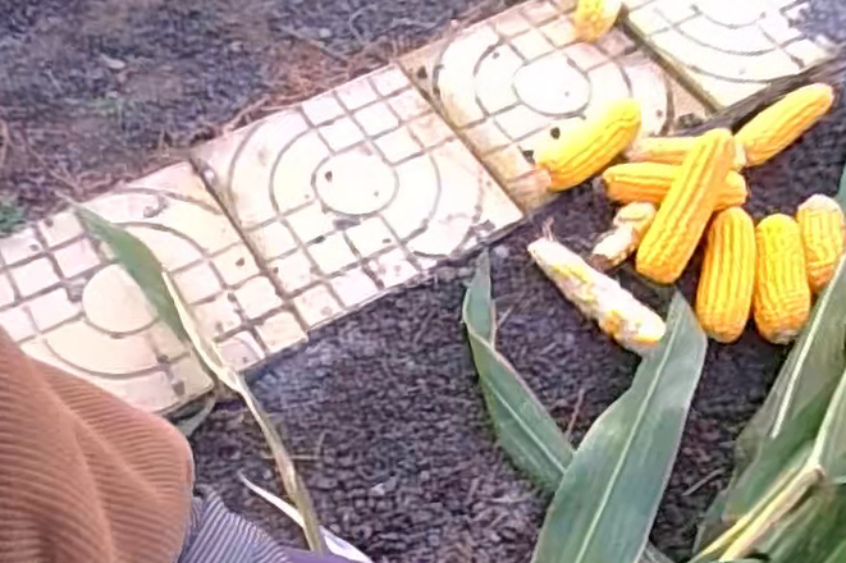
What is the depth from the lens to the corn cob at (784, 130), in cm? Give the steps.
Edge pixels: (740, 151), (833, 90)
Real size across the line of sight ≈ 13.3 cm
Size in pixels = √((833 − 740)² + (151 − 90)²) = 111 px
Focal length ≈ 830 px
Distance from the camera = focal length × real size / size in pixels = 830 × 13.3 / 111 = 99.5 cm
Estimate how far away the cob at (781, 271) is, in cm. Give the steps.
Edge pixels: (782, 213), (781, 343)
Real size across the line of sight ≈ 13.8 cm
Size in pixels = √((782 − 781)² + (343 − 213)²) = 130 px
Distance from the camera = focal length × real size / size in pixels = 830 × 13.8 / 130 = 88.1 cm
